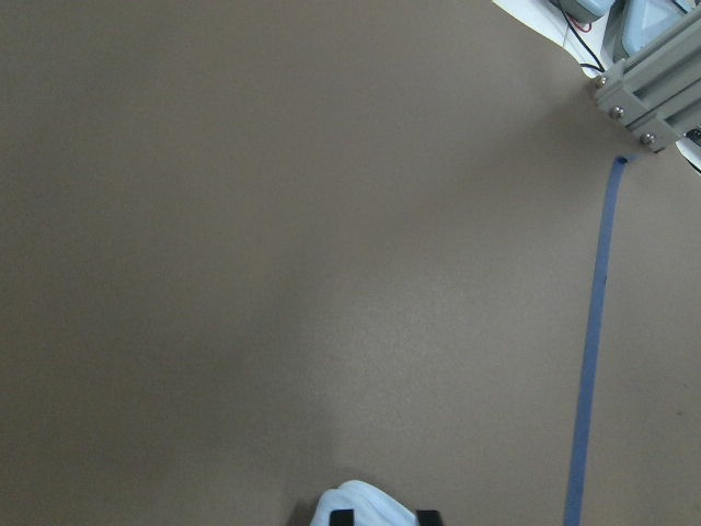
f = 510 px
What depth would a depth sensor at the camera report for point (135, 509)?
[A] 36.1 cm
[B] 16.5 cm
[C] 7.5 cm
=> [B] 16.5 cm
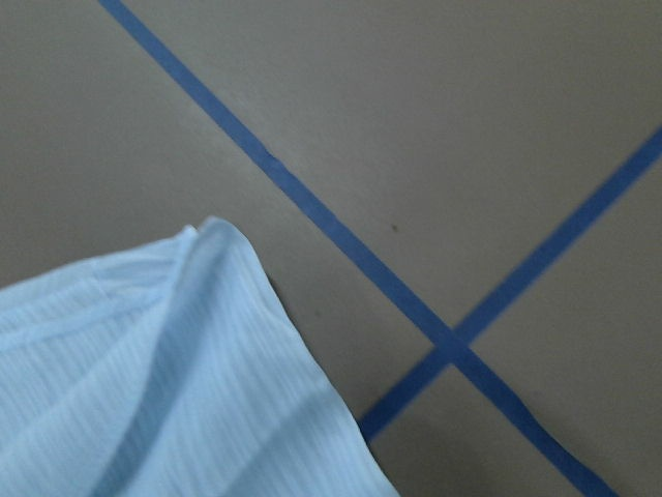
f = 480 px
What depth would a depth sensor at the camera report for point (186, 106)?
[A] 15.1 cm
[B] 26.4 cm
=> [B] 26.4 cm
